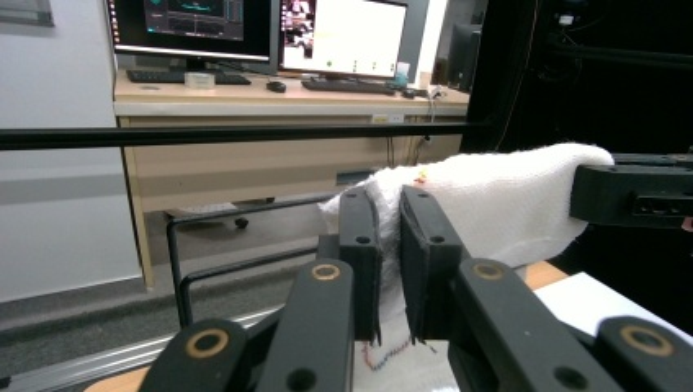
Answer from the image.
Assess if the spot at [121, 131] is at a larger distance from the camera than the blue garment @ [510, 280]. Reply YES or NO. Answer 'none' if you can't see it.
none
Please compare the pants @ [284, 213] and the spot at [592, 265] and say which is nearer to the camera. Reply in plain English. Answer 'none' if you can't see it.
none
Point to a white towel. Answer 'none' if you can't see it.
[499, 200]
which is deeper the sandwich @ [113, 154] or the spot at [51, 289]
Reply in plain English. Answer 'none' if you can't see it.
none
